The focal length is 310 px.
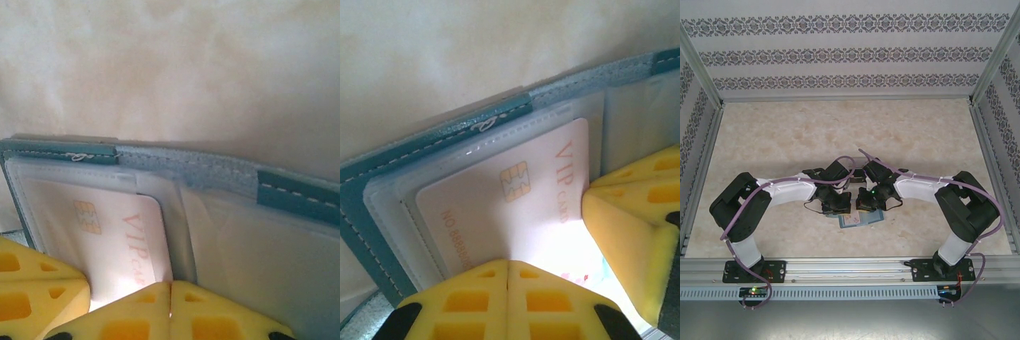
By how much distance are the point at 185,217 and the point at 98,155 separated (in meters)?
0.031

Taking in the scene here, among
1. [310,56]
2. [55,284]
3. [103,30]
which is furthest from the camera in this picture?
[55,284]

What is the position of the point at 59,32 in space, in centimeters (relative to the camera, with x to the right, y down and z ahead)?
(-2.9, -3.6, 8.2)

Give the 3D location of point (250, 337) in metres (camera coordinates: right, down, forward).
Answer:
(0.016, 0.033, 0.061)

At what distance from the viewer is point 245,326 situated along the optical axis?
0.214 ft

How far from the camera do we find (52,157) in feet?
0.324

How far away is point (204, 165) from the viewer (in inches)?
2.82

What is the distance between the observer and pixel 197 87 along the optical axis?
0.223 ft

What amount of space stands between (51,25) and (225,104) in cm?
5.1

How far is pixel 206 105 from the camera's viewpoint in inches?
2.69

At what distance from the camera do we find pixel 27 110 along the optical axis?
0.102 m

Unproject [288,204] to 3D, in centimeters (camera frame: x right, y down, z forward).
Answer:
(2.4, 0.7, 6.3)

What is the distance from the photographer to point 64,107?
93 mm

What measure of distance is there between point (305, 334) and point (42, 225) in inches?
3.50

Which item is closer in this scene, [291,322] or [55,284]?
[291,322]

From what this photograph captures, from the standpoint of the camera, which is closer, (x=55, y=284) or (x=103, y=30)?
(x=103, y=30)

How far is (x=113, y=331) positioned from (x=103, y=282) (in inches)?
1.48

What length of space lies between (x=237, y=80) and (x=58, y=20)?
5.0cm

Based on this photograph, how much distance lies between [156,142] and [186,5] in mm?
32

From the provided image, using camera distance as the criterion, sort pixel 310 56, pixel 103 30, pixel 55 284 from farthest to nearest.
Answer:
1. pixel 55 284
2. pixel 103 30
3. pixel 310 56

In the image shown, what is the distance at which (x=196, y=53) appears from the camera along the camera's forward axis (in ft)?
0.213

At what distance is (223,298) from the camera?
3.04 inches

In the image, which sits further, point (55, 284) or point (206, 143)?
point (55, 284)
